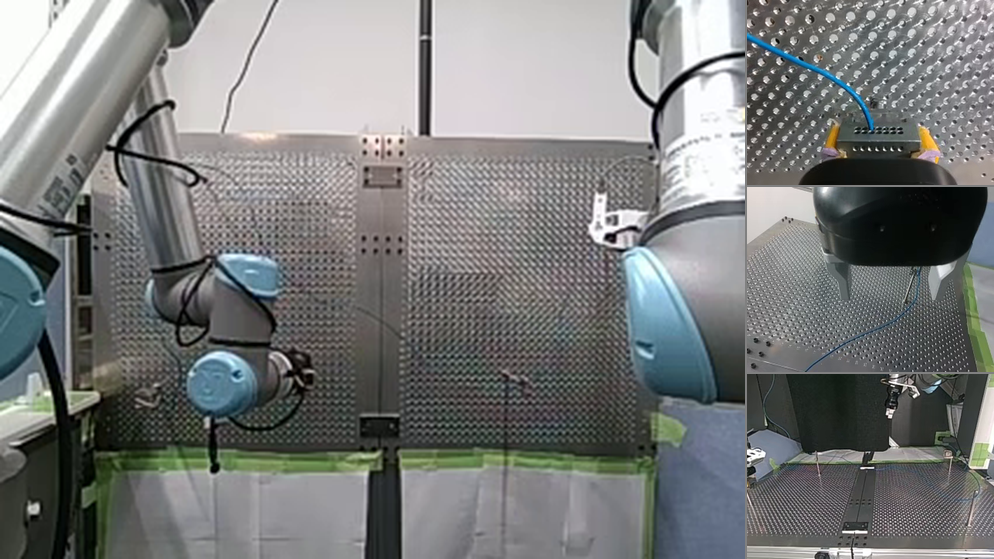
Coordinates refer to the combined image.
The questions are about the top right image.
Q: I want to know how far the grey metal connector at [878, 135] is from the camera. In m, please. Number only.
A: 0.120
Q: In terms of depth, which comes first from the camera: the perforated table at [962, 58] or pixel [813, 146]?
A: perforated table at [962, 58]
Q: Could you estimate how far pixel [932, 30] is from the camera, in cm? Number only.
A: 23.4
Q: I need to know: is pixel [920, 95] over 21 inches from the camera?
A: no
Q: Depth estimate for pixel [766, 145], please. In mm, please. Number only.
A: 299
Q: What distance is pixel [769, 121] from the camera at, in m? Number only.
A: 0.284
